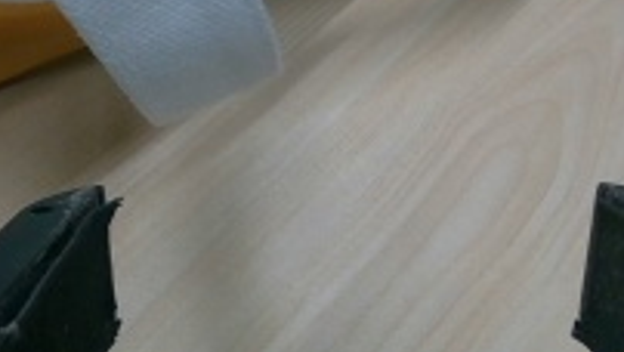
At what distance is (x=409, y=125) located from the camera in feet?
0.649

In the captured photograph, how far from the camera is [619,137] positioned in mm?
201

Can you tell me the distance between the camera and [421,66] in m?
0.214

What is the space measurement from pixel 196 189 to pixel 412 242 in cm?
5.8

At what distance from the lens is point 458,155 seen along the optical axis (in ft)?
0.627

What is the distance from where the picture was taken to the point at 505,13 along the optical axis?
9.23 inches

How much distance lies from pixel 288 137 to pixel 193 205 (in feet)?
0.115

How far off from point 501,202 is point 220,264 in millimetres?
77

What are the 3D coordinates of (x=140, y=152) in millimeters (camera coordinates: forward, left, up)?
(183, 47, 6)

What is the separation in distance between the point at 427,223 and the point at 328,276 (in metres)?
0.031

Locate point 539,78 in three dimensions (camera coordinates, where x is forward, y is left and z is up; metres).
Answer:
(0.215, -0.072, 0.031)

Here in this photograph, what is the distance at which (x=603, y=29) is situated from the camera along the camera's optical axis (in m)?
0.232

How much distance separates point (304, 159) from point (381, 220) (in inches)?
1.11

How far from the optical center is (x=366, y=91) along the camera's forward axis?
0.673ft

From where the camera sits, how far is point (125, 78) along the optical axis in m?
0.093

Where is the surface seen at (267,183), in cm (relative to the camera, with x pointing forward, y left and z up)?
(18.0, 1.2, -0.2)

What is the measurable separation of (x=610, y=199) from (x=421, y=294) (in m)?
0.077

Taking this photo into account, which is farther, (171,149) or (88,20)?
(171,149)

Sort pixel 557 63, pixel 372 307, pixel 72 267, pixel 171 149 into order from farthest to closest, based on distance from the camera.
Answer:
pixel 557 63 → pixel 171 149 → pixel 372 307 → pixel 72 267

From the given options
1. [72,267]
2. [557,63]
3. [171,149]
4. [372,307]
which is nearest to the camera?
[72,267]

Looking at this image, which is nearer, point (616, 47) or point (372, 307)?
point (372, 307)

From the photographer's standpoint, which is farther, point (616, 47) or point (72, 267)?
point (616, 47)

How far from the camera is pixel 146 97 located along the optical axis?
3.84 inches
